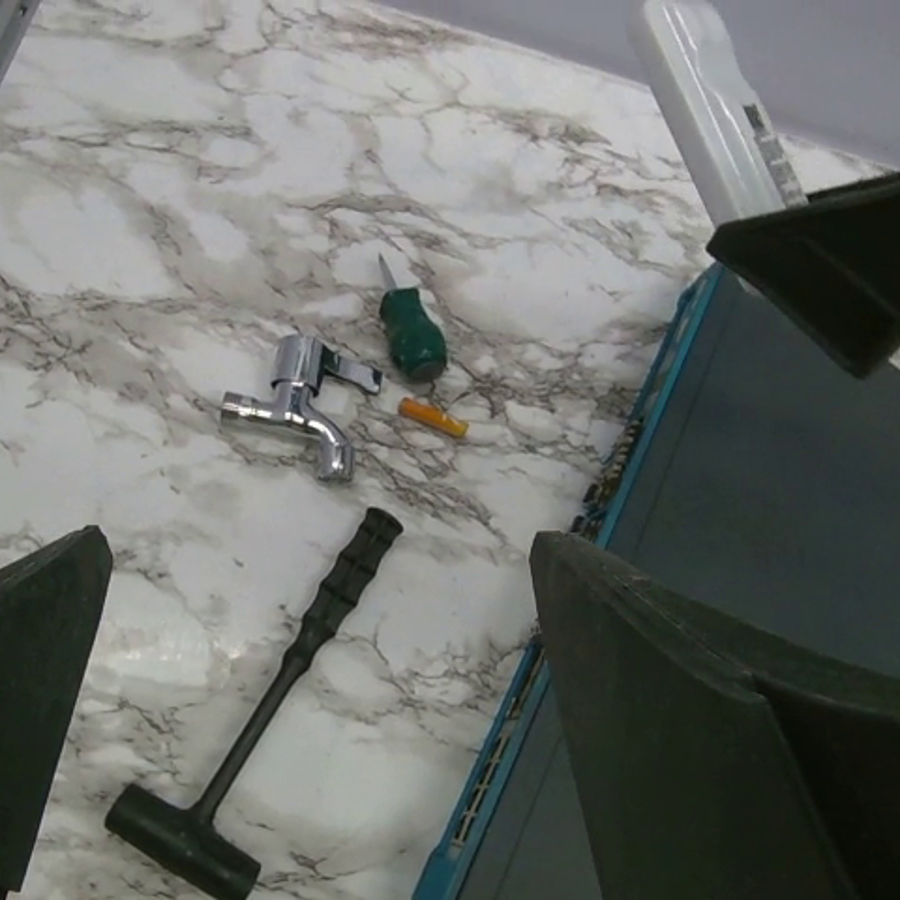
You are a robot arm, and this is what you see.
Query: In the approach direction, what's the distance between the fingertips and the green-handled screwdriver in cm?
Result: 25.5 centimeters
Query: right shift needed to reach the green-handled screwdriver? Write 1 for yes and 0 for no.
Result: 1
